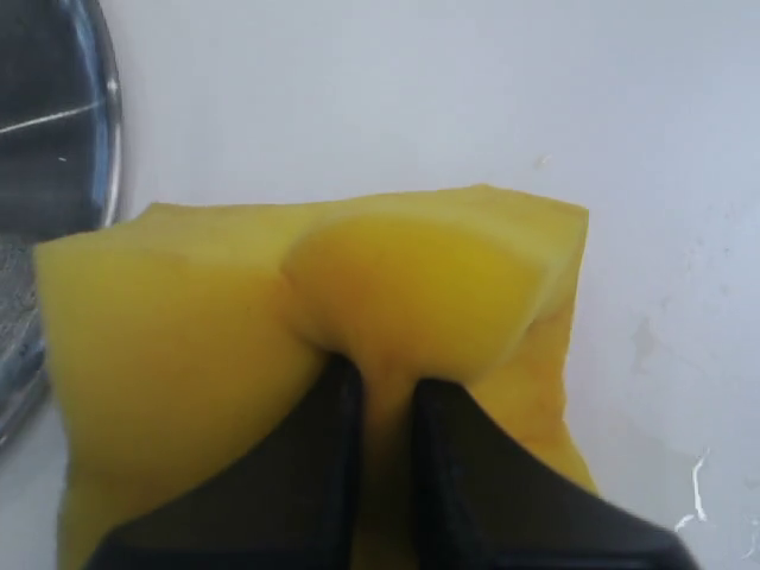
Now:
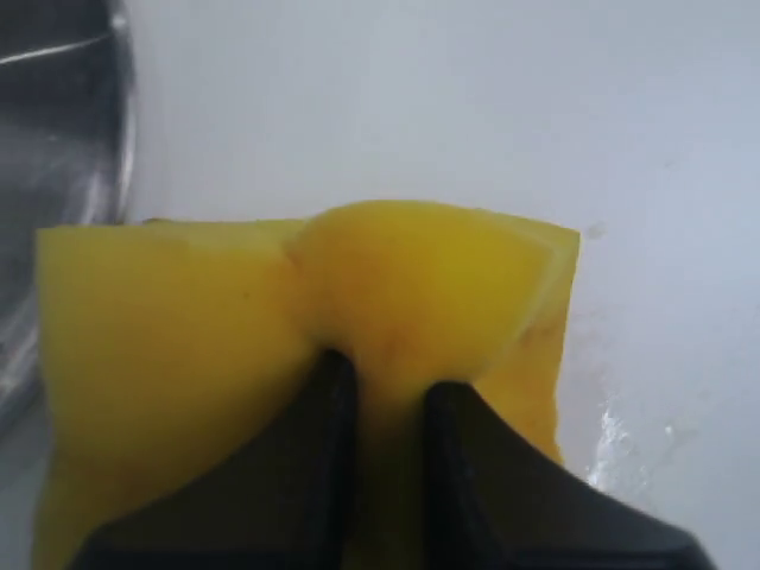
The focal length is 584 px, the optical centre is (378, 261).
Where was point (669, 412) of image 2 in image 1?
[646, 333]
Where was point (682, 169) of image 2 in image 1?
[624, 98]
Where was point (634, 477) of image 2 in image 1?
[621, 402]
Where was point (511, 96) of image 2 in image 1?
[453, 61]
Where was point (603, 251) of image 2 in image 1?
[559, 187]
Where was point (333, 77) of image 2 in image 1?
[293, 72]
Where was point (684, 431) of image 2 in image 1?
[665, 350]
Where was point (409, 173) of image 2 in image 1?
[369, 145]
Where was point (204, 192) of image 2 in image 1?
[192, 190]
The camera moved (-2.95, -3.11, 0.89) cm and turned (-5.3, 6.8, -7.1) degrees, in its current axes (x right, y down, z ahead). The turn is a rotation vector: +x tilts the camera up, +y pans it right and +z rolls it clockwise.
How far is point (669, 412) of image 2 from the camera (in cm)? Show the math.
Same point in image 1: (646, 333)
Lens distortion: small
Without the rotation = (646, 333) rotated by (5.3, -6.8, 7.1) degrees = (557, 303)
Shift in x = 557 - 669 = -112 px
Pixels from centre = 557 - 378 = 179 px
Depth = (focal length × move right - pixels from centre × move ahead) / shift = (584 × (-2.95) - 179 × 0.89) / (-112) = (-1722.8 - 159.31) / (-112) = -1882.11 / (-112) = 16.8 cm
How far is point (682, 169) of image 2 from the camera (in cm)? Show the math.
Same point in image 1: (624, 98)
Lens distortion: small
Without the rotation = (624, 98) rotated by (5.3, -6.8, 7.1) degrees = (572, 74)
Shift in x = 572 - 682 = -110 px
Pixels from centre = 572 - 378 = 194 px
Depth = (focal length × move right - pixels from centre × move ahead) / shift = (584 × (-2.95) - 194 × 0.89) / (-110) = (-1722.8 - 172.66) / (-110) = -1895.46 / (-110) = 17.2 cm
